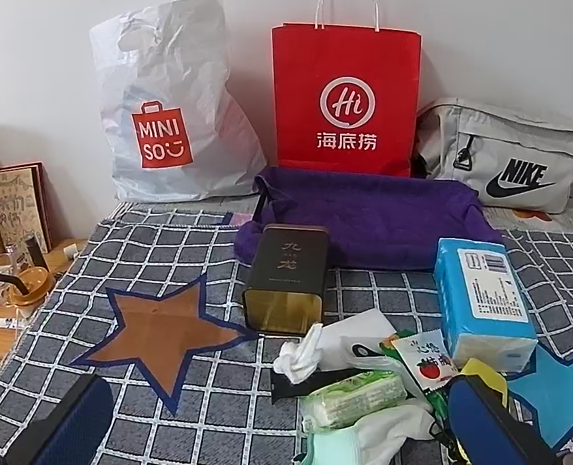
depth reading for the green tissue pack at (354,398):
28.0 centimeters
relative depth the grey Nike bag at (510,157) wrt the crumpled white tissue at (305,356):
27.9 centimeters
the surface at (442,63) camera distance:
67.0 centimeters
estimated 3D distance, the surface at (442,63) to the surface at (173,66):
48.4 centimeters
the Miniso plastic bag at (171,105) distance to camera:
53.2 centimeters
